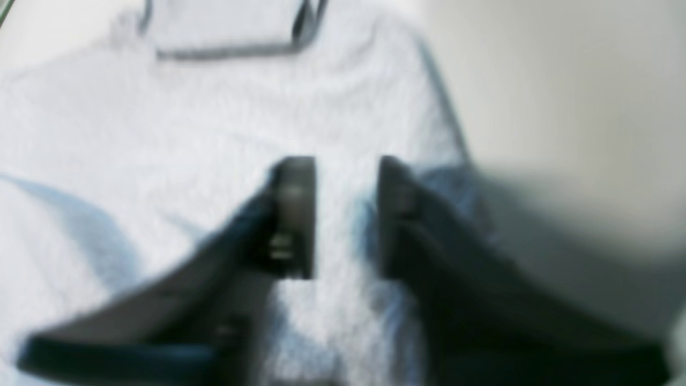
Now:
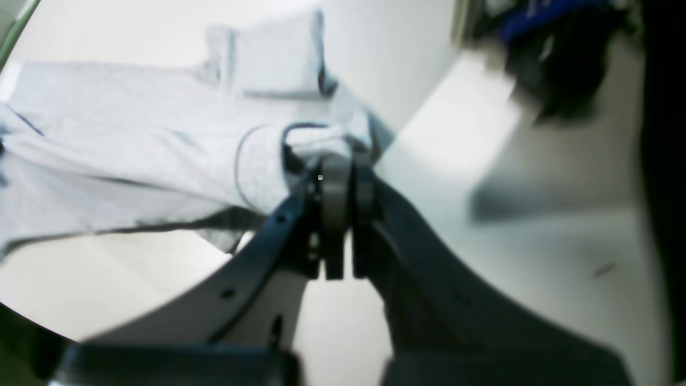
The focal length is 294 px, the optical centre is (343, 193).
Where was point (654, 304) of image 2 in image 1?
out of view
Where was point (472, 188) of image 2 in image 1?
out of view
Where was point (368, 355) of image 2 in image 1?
out of view
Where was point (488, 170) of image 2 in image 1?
out of view
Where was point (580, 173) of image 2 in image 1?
out of view
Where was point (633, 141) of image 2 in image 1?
out of view
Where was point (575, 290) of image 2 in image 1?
out of view
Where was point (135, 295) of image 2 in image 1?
out of view
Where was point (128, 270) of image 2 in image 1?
out of view
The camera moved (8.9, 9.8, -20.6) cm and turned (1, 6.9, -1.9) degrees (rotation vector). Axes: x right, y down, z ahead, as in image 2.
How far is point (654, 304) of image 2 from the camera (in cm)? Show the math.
In image 1: out of view, so can't triangulate
Estimated depth ~ 24.5 cm
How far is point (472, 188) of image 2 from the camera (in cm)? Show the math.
In image 1: out of view, so can't triangulate
Estimated depth ~ 30.1 cm
